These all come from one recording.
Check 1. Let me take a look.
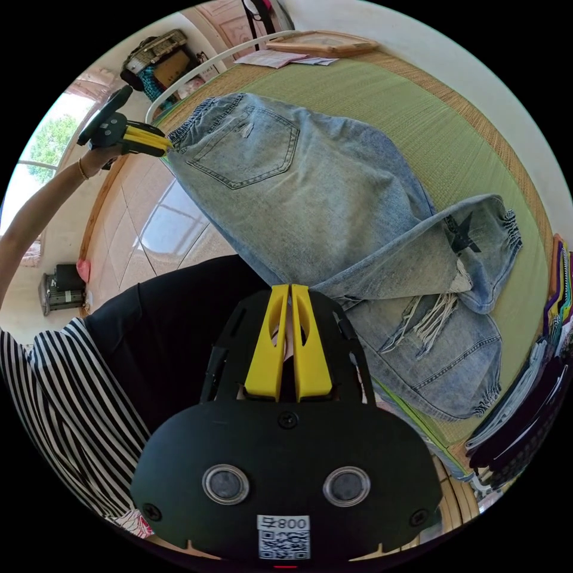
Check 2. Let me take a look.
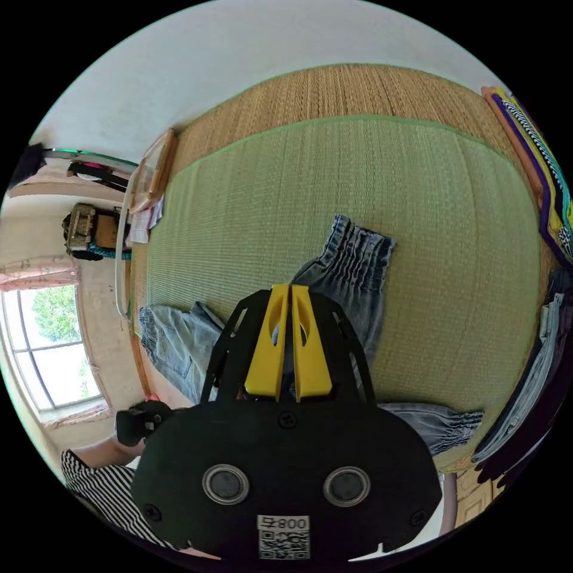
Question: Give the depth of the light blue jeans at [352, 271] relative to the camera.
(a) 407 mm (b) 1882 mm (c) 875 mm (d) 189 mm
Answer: (d)

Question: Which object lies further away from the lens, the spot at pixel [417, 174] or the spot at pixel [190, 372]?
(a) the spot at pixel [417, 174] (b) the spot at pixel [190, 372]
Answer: (b)

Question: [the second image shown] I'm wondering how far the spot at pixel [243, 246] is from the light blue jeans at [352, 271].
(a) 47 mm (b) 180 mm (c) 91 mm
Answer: (b)

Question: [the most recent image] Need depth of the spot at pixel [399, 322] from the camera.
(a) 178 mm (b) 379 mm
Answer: (a)

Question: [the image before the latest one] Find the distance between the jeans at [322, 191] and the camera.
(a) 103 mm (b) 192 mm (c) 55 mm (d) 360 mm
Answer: (b)

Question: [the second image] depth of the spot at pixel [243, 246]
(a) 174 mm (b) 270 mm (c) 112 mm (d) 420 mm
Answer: (b)

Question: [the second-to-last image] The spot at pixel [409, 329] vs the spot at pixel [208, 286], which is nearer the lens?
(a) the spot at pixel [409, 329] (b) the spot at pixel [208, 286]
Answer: (a)

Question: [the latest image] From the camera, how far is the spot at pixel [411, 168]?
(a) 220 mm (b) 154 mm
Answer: (b)

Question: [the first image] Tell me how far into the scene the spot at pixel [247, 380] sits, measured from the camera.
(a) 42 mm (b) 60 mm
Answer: (b)

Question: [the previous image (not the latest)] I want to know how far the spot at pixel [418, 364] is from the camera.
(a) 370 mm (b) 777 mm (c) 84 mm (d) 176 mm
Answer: (d)

